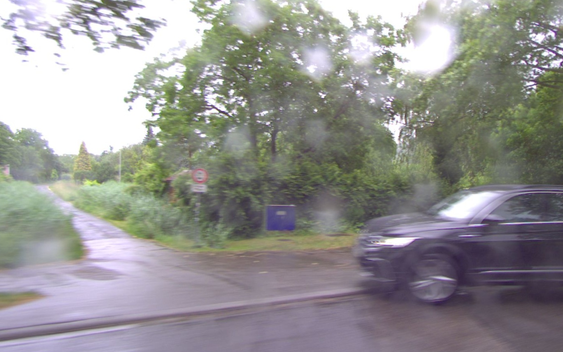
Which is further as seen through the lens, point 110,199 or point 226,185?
point 110,199

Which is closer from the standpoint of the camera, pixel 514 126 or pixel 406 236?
pixel 406 236

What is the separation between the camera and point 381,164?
6796 cm

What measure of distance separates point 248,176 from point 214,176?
60.9 inches

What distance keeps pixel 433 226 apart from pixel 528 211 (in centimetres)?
170

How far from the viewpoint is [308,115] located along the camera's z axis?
21.3 meters

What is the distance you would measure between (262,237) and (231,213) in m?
2.51

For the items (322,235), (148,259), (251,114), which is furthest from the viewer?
(251,114)

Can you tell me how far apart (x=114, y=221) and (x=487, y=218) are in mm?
22886

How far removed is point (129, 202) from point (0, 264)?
11767mm

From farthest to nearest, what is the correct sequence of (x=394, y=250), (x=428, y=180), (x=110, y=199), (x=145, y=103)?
(x=110, y=199)
(x=145, y=103)
(x=428, y=180)
(x=394, y=250)

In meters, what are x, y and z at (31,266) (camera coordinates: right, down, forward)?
(-7.30, 2.56, 12.60)

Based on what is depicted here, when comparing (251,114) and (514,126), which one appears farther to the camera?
(514,126)

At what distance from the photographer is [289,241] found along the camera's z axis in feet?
53.8

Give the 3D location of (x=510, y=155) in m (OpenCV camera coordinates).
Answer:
(19.41, -1.74, 32.74)

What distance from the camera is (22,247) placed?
43.7ft

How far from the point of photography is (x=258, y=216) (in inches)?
759

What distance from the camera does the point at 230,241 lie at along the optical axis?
58.6 feet

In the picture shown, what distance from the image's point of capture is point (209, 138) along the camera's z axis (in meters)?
19.0

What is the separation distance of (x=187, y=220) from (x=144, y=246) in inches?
242

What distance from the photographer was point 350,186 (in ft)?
69.2

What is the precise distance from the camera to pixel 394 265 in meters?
5.31

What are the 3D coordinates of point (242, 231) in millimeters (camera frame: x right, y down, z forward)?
(-1789, 2513, 19044)
